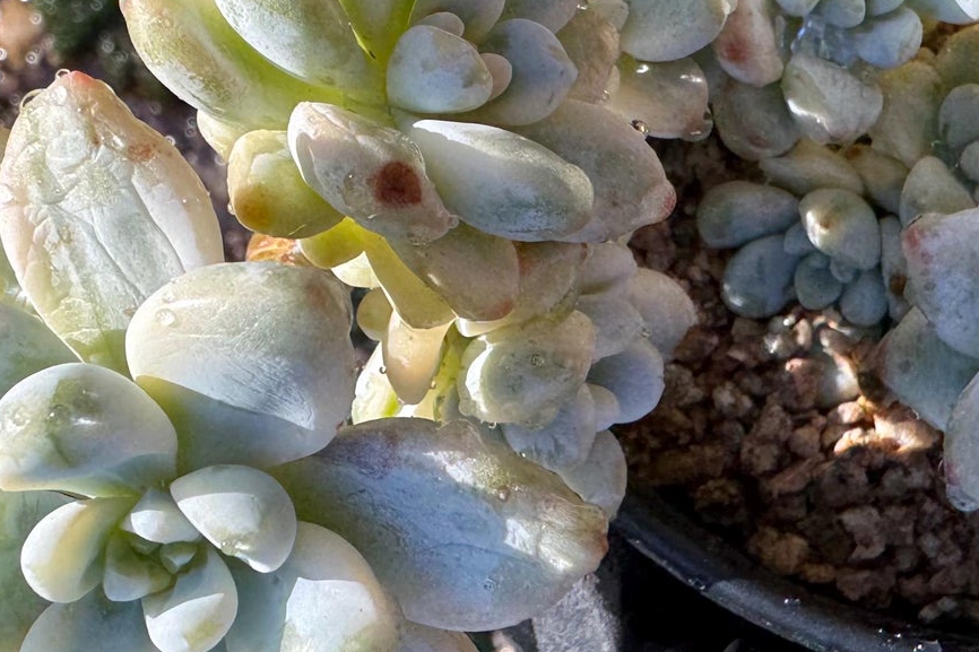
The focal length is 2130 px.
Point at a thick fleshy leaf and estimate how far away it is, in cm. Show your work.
Pixel: (452, 521)
Endpoints: (299, 462), (589, 571)
Size in pixels = √((589 - 299)² + (571 - 462)²) = 310 px
Actual size ≈ 2.7 cm
Depth = focal length × actual size / size in pixels = 2130 × 2.7 / 310 = 18.6 cm
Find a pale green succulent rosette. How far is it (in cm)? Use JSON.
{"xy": [174, 505], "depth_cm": 18.1}
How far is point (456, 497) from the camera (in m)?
0.18
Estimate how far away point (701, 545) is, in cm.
24.3
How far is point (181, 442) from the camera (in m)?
0.18
